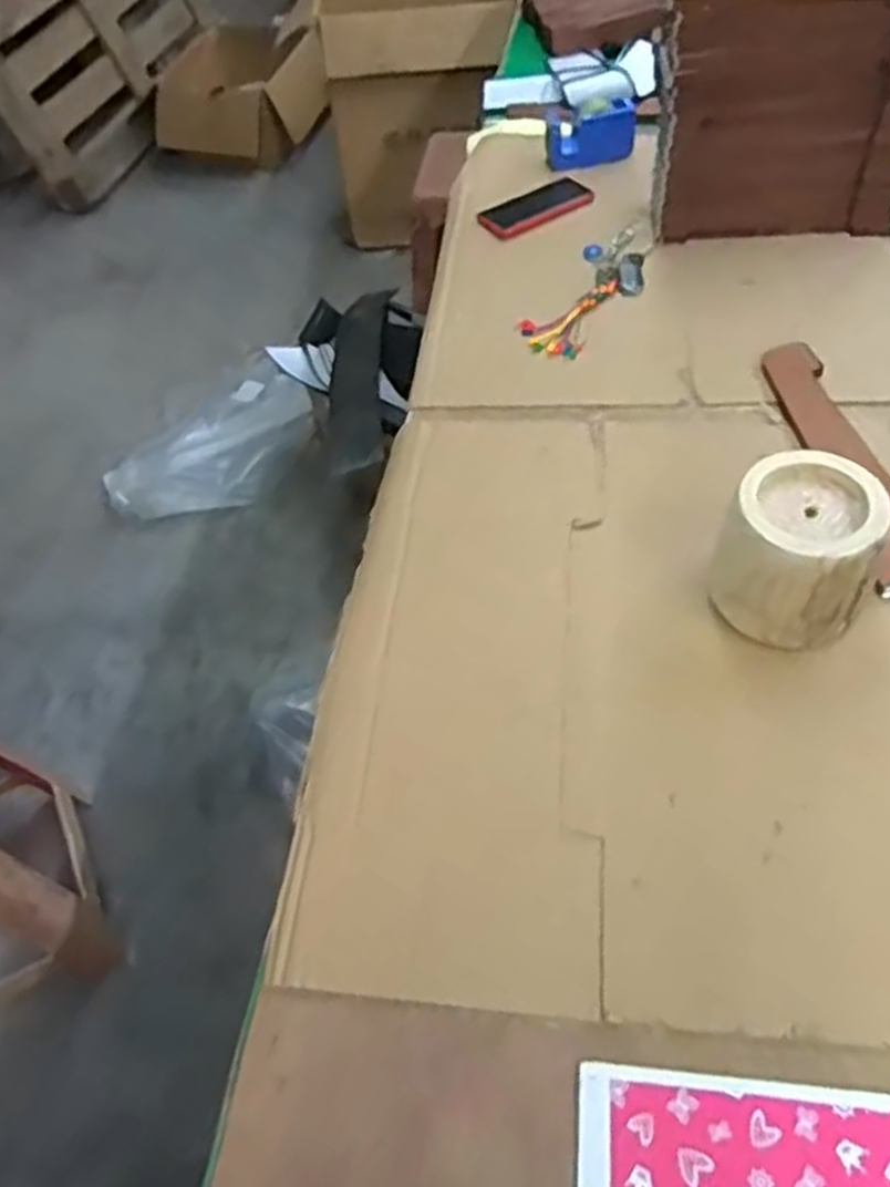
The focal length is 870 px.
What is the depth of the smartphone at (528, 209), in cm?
129.1
